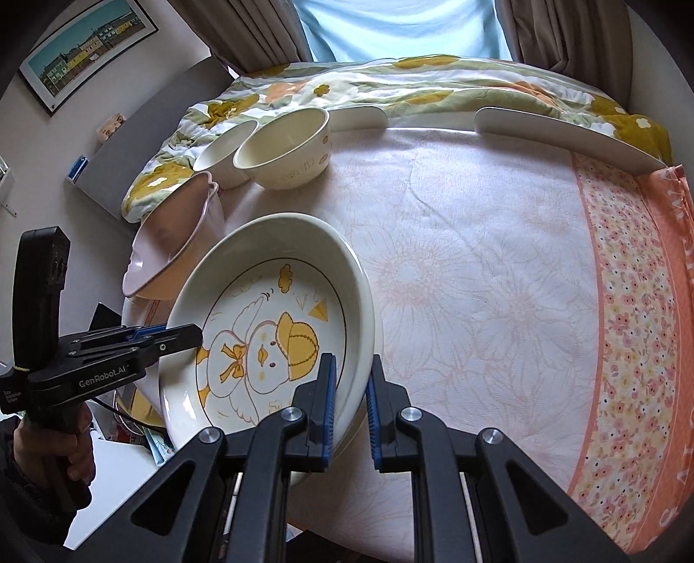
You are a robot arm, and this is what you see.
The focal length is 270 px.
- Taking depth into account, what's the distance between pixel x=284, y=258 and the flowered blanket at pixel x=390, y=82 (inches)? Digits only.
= 35.6
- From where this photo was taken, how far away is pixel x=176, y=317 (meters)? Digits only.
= 0.184
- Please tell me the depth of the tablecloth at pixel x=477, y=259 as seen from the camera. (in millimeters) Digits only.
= 177
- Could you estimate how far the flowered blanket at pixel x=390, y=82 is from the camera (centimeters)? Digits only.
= 69.6
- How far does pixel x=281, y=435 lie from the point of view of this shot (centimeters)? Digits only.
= 6.7
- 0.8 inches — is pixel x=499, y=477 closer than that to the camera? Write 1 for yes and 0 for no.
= 0
